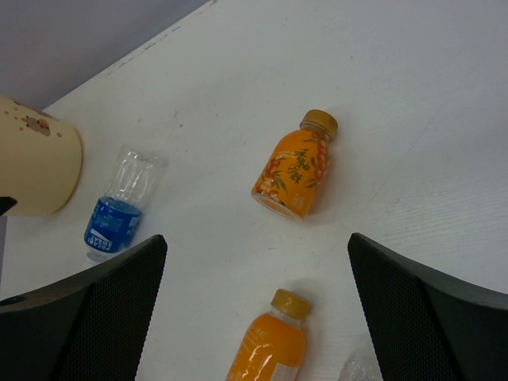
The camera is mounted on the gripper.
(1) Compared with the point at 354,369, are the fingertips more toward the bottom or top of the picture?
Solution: Top.
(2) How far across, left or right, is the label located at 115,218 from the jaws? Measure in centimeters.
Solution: 21.5 centimeters left.
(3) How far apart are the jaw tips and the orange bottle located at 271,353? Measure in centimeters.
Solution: 19.9 centimeters.
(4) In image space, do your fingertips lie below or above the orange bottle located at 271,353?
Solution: Above.
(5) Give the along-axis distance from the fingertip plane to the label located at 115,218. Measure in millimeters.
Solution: 188 millimeters.
